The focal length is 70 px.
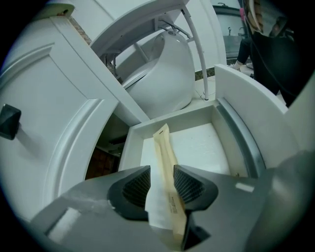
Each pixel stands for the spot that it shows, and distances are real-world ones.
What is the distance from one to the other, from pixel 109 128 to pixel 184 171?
287 millimetres

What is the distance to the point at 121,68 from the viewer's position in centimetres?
72.9

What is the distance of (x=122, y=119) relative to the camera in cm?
19.9

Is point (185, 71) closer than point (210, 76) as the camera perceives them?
Yes

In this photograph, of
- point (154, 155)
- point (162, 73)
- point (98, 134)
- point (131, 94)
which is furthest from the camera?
point (131, 94)

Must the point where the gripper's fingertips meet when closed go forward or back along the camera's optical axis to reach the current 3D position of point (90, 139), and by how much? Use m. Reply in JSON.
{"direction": "back", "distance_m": 0.026}

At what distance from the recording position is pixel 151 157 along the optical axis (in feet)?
0.622

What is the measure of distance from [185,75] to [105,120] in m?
0.537

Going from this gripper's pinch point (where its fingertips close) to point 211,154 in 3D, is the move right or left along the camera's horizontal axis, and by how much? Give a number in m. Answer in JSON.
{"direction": "right", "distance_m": 0.101}

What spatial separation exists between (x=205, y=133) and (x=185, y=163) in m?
0.083

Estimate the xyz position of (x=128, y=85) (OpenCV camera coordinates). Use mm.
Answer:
(-186, -260, 405)

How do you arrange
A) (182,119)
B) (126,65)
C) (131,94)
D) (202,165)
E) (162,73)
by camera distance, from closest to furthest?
(202,165) → (182,119) → (162,73) → (131,94) → (126,65)

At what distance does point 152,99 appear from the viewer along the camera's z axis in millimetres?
497

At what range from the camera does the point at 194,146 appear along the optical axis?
0.157 m

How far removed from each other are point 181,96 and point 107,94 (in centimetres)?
53.2

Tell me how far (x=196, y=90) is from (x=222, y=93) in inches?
29.14

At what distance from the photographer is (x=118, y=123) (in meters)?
0.234

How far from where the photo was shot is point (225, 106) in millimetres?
92

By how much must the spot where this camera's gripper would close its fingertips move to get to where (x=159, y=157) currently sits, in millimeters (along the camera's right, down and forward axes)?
(-6, 22, 62)

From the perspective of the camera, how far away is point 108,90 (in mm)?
136

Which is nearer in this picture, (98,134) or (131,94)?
(98,134)

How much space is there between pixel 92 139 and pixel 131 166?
0.366 feet

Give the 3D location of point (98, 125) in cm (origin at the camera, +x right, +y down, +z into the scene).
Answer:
(-9.8, -0.2, 10.1)

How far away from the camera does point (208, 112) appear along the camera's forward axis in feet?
0.470

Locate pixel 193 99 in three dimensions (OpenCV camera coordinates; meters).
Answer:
(0.331, -0.267, 0.654)

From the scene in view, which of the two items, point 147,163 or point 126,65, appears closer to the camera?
point 147,163

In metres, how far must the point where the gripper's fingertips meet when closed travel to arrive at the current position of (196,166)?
0.077
